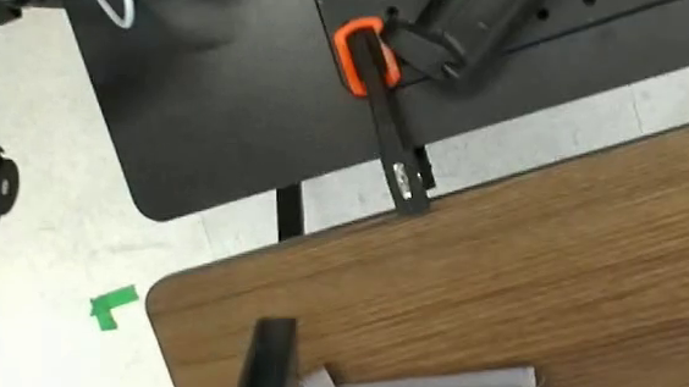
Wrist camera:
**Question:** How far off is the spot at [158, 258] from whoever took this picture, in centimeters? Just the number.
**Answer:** 135.7

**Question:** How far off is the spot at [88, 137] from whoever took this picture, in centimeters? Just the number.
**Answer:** 134.9

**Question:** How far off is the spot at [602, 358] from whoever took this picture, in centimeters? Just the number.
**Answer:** 52.4

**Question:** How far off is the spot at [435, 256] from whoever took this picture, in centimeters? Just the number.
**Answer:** 53.0

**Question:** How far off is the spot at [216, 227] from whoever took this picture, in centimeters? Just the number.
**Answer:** 133.5

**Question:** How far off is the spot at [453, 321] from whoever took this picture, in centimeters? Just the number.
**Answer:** 53.5

